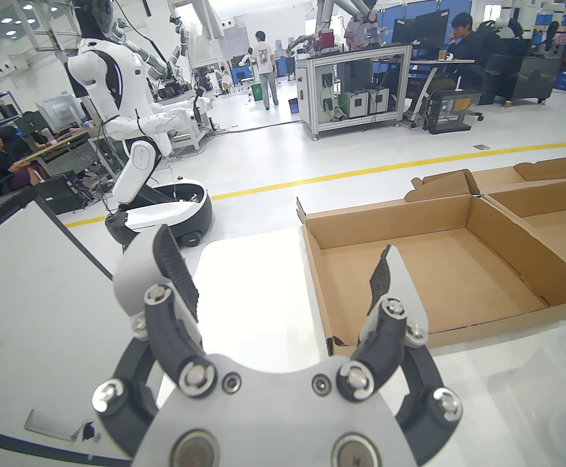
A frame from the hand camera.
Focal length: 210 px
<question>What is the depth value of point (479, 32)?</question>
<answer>2.10 m</answer>
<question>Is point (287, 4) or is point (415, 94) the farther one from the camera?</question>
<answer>Point (287, 4)</answer>
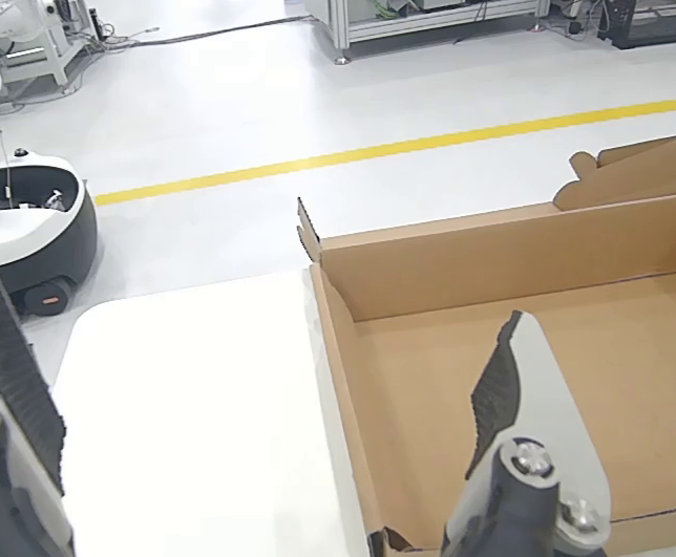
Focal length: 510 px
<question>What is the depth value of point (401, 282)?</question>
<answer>0.42 m</answer>
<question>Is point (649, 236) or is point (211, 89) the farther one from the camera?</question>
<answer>Point (211, 89)</answer>
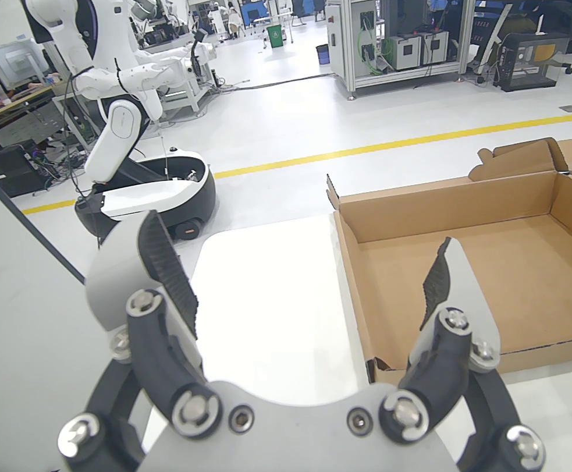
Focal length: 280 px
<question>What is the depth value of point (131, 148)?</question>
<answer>1.40 m</answer>
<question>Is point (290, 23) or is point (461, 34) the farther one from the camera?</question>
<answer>Point (290, 23)</answer>
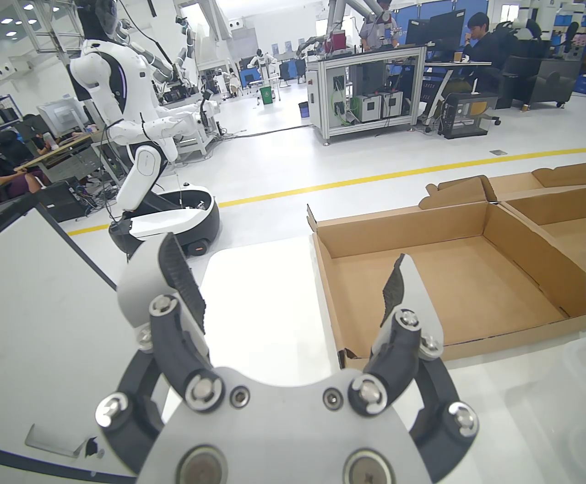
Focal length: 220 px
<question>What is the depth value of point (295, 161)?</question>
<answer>2.66 m</answer>
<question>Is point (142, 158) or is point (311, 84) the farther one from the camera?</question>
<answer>Point (311, 84)</answer>
